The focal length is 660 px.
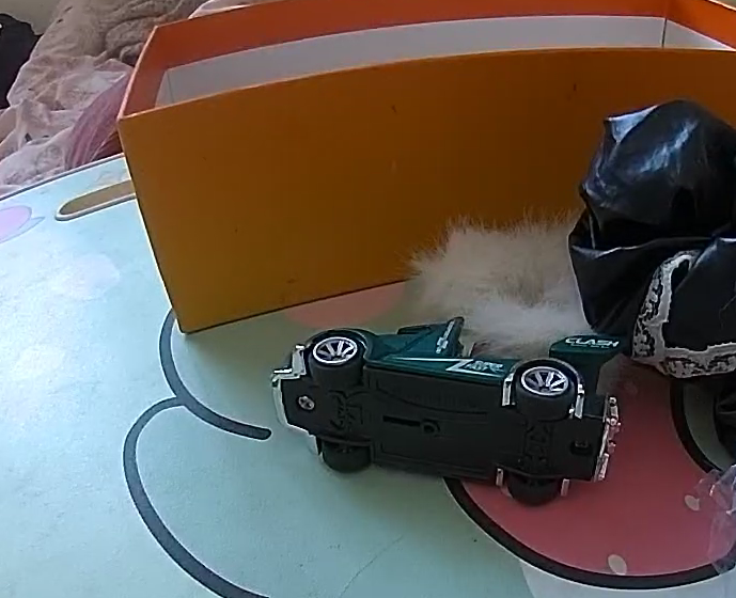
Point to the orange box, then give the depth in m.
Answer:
(471, 139), 0.167 m

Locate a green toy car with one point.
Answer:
(451, 402)

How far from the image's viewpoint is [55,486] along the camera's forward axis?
0.144 metres

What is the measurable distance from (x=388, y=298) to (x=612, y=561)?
98 millimetres

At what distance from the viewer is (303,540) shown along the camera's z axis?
12.5 cm

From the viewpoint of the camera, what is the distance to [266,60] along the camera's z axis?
0.256 m

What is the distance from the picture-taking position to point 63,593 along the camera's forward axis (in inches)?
4.71

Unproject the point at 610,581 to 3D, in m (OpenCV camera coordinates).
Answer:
(0.045, 0.053, 0.109)

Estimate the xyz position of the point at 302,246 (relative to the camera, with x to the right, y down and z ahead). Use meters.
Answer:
(-0.017, -0.014, 0.175)

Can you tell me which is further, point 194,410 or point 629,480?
point 194,410

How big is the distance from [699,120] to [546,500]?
0.277 ft

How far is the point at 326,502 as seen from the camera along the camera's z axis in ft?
0.435

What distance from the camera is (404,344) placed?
130 millimetres

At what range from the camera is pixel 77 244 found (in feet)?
0.792

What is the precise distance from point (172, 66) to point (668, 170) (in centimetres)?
20.0

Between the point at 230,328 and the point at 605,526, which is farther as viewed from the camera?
the point at 230,328

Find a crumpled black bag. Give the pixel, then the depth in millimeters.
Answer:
(697, 225), 115 millimeters

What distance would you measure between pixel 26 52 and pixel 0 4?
0.217 metres

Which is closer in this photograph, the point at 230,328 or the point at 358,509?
the point at 358,509

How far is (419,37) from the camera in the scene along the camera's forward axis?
0.874 ft

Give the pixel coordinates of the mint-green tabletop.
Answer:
(43, 567)
